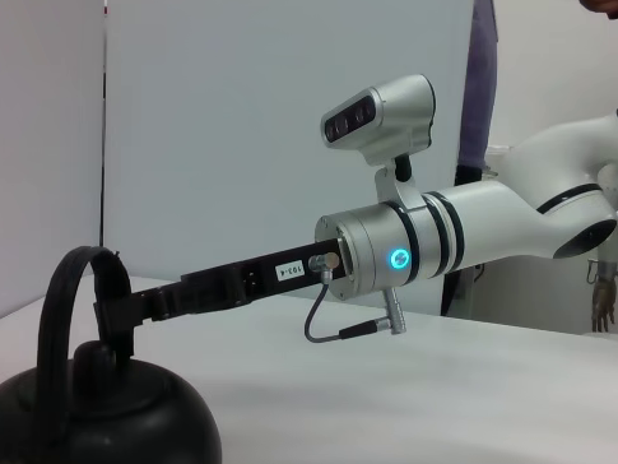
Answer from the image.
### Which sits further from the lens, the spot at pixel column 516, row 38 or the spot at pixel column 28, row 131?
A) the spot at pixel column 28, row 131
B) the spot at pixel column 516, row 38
B)

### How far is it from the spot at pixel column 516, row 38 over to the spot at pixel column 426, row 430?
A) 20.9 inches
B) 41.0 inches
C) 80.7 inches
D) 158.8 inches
C)

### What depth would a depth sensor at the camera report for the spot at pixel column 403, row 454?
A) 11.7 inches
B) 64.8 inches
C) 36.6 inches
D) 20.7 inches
D)

